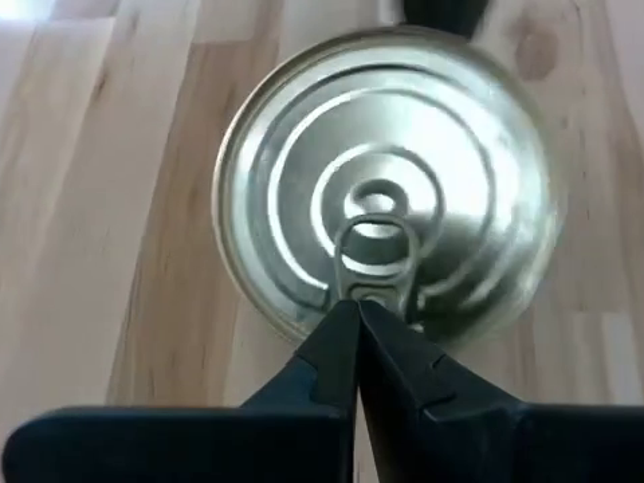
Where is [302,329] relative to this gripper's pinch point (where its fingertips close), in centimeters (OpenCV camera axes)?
(-1.5, 0.2, 0.1)

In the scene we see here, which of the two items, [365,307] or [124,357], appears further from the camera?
[124,357]

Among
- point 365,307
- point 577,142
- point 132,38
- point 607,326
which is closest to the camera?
point 365,307

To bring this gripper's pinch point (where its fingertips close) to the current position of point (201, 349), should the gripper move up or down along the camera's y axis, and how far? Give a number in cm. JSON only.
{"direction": "down", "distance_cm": 1.9}

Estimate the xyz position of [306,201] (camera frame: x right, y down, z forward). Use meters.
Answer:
(-0.004, -0.011, 0.116)

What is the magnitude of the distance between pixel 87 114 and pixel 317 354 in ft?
0.601

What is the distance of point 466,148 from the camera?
0.362 ft

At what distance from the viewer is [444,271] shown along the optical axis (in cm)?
11.0

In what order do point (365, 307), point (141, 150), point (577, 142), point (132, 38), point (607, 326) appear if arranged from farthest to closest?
1. point (132, 38)
2. point (141, 150)
3. point (577, 142)
4. point (607, 326)
5. point (365, 307)

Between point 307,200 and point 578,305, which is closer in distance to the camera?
point 307,200

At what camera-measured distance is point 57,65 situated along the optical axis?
0.697ft

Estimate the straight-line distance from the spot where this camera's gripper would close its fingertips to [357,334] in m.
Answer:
0.026

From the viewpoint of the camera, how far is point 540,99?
171mm

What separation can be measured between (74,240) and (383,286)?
13.6cm

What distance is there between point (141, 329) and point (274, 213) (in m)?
0.082

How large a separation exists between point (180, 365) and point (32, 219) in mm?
95

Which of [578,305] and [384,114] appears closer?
[384,114]

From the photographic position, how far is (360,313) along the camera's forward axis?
0.095m

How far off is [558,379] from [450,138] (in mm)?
86

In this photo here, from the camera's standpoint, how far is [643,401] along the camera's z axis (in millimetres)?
132

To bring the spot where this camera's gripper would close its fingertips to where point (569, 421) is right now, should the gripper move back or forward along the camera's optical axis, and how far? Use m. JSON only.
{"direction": "back", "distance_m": 0.075}

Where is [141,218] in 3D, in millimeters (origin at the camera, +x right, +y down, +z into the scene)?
(-74, -10, 177)

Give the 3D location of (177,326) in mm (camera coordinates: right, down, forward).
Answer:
(-53, 31, 160)

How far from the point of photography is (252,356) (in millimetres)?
153

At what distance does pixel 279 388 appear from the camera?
0.062 m

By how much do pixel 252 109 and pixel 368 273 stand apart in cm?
5.2

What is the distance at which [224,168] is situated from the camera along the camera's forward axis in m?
0.115
